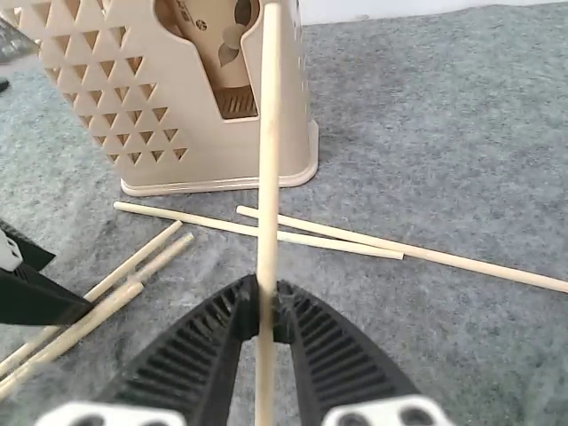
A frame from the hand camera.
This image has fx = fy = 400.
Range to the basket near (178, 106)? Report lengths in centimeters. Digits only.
23.3
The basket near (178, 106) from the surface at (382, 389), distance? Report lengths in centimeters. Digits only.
19.7
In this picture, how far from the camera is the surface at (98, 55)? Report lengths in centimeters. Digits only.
20.9
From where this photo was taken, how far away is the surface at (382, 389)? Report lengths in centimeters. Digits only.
8.5
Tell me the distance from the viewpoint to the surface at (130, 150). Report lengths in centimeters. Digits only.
26.1
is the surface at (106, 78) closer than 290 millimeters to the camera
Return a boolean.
true
